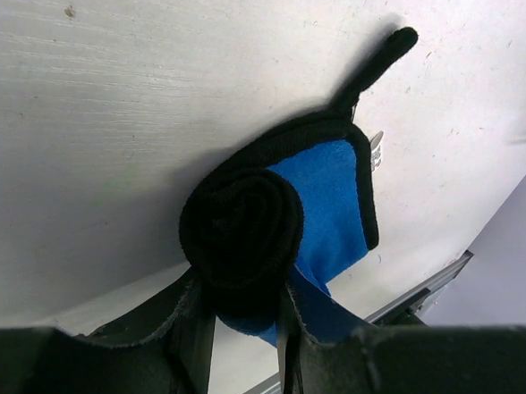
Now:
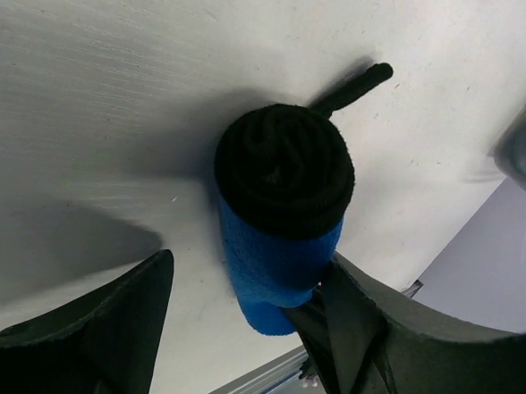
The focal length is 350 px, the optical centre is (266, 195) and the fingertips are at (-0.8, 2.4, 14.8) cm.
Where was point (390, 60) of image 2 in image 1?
[416, 26]
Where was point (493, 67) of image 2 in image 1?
out of view
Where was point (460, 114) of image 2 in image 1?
[501, 73]
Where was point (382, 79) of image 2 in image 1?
[407, 49]
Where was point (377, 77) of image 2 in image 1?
[403, 48]
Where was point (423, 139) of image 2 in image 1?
[462, 106]
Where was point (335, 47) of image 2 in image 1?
[357, 25]
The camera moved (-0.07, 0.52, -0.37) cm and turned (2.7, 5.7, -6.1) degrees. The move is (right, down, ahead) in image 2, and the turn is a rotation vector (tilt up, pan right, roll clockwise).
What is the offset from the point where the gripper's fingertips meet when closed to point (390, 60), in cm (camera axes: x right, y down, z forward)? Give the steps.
In image 1: (416, 26)
Lens distortion: small
With the camera's turn undone = (416, 26) rotated by (-2.7, -5.7, 6.1) degrees = (389, 66)
Parallax in y = 66 - 60 = 6 px, too small to triangulate
Estimated depth: about 16.9 cm
Right of the camera = (x - centre x) * depth / focal length = (390 - 266) * 16.9 / 350 = 6.0 cm
Down from the camera = (y - centre y) * depth / focal length = (60 - 195) * 16.9 / 350 = -6.5 cm
Offset = (right, down, depth) - fingertips = (6.0, -6.5, 16.9) - (-0.8, 2.4, 14.8) = (6.8, -8.9, 2.1) cm
Would the fingertips close on that exact spot? no
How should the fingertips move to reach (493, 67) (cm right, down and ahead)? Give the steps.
In image 1: out of view, so can't triangulate
Estimated depth: about 25.8 cm
Right of the camera: about 17.0 cm
Down from the camera: about -9.6 cm
Offset = (right, down, depth) - fingertips = (17.0, -9.6, 25.8) - (-0.8, 2.4, 14.8) = (17.8, -12.0, 11.0) cm
Would the fingertips close on that exact spot? no
